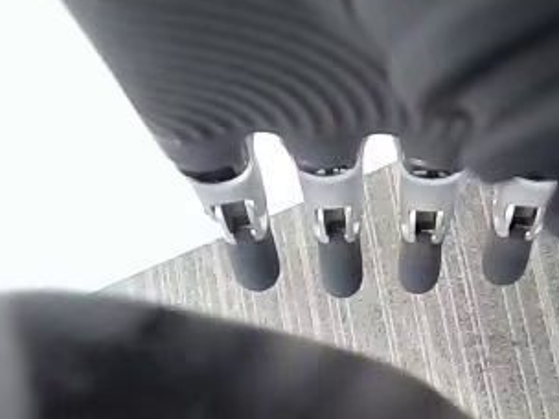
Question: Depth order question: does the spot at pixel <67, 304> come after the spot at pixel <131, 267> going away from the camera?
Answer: nope

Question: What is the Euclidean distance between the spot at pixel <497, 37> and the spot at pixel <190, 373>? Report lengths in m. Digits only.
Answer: 0.058

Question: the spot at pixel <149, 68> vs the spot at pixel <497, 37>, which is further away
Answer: spot at pixel <149, 68>

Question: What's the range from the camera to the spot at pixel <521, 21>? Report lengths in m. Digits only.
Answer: 0.060

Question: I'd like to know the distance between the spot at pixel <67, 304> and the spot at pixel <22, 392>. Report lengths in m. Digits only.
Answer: 0.015

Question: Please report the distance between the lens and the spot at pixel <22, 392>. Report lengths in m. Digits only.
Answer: 0.069

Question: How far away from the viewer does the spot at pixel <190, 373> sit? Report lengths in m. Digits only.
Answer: 0.079

